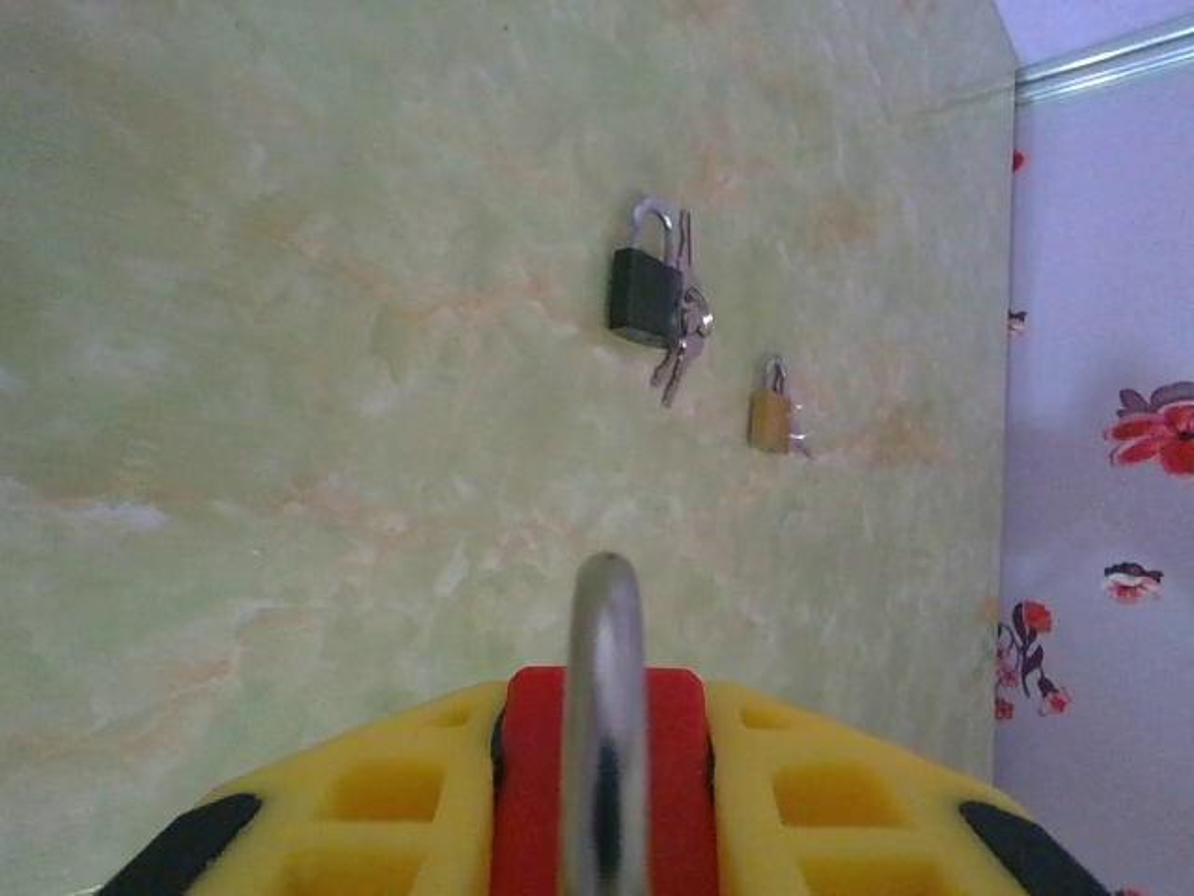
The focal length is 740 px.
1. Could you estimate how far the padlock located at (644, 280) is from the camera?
I'd estimate 0.250 m.
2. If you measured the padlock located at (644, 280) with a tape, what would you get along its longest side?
It comes to about 0.051 m.
